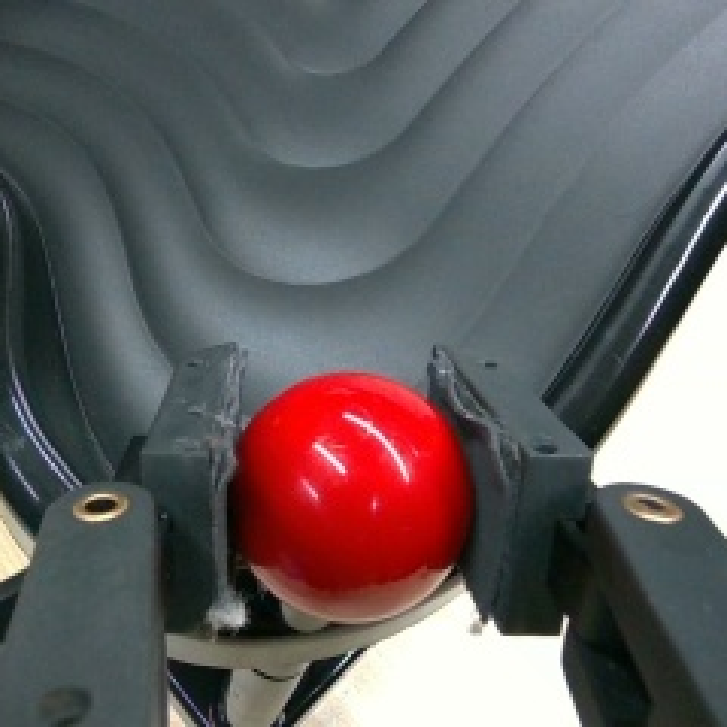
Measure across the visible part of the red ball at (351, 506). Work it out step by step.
Real size ≈ 3.2 cm
Edge pixels: (351, 374), (351, 622)
Apparent size = 622 − 374 = 248 px
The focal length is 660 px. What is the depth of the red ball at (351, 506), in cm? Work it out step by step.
Distance from the camera = focal length × real size / apparent size = 660 × 3.2 / 248 = 8.5 cm
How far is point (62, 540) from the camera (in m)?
0.064
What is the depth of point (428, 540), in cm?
8.2
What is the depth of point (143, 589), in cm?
5.8
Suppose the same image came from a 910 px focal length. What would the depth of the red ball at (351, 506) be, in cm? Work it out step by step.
Distance from the camera = focal length × real size / apparent size = 910 × 3.2 / 248 = 11.7 cm
